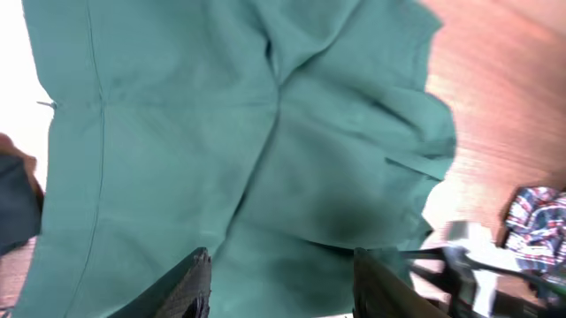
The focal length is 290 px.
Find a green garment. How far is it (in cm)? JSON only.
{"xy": [244, 107], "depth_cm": 30.2}
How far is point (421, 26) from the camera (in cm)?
38.6
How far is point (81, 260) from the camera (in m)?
0.257
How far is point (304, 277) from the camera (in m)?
0.351
